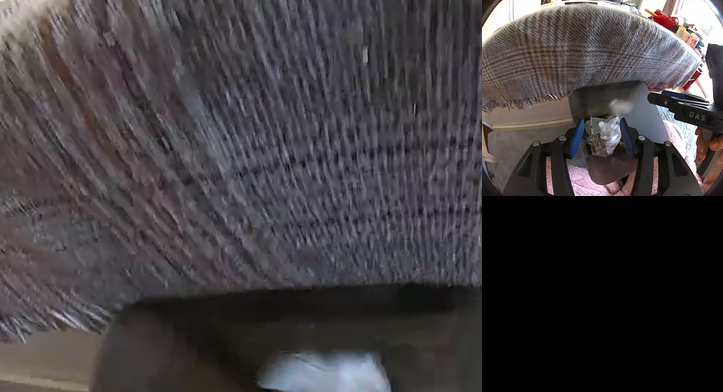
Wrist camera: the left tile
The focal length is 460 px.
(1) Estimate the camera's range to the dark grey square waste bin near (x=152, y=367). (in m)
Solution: 0.212 meters
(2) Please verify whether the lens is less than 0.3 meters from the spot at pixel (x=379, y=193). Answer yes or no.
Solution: yes
